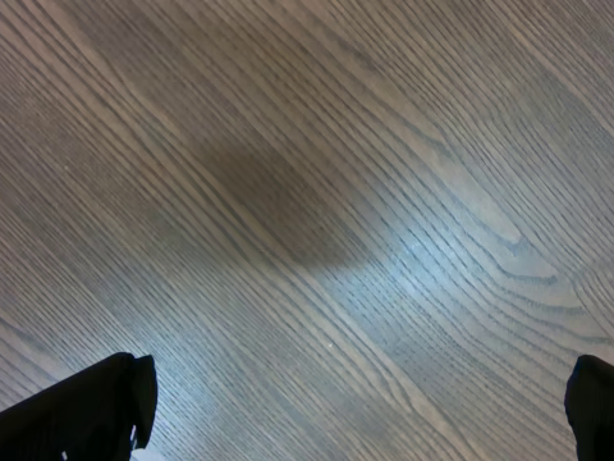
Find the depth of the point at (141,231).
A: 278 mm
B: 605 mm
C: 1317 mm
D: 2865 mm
A
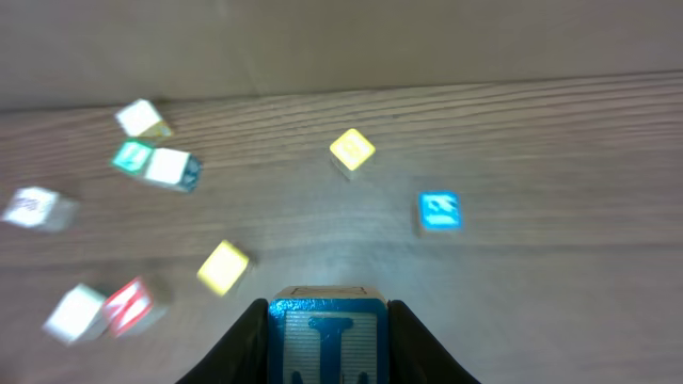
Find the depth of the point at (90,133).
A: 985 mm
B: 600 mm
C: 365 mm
C
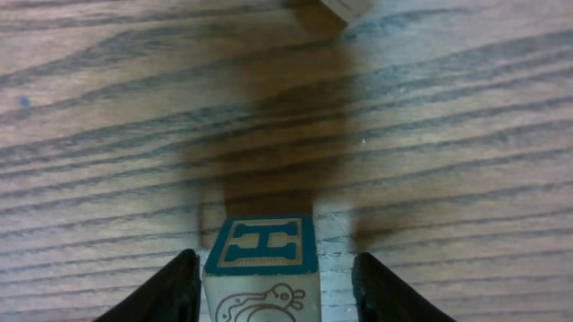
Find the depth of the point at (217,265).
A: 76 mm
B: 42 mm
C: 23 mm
A
